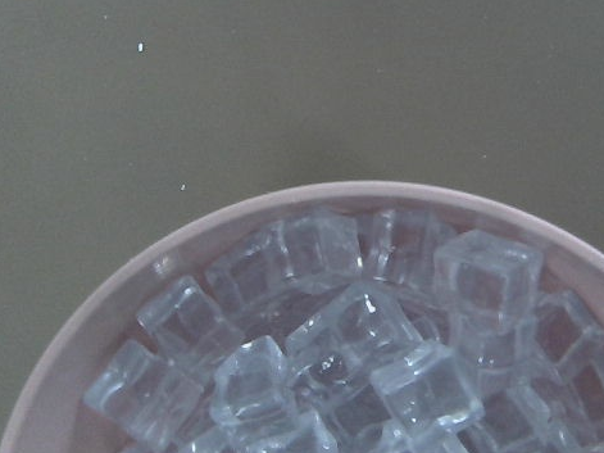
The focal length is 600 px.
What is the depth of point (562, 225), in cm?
23.8
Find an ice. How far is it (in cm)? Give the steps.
Location: (141, 393)
Opposite edges: (107, 368), (181, 422)
Size in the image = √((181 − 107)² + (422 − 368)²) = 92 px
True size ≈ 2.9 cm
Distance = focal length × true size ÷ size in the image = 600 × 2.9 ÷ 92 = 18.9 cm
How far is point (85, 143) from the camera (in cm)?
25.1
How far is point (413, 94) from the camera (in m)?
0.241
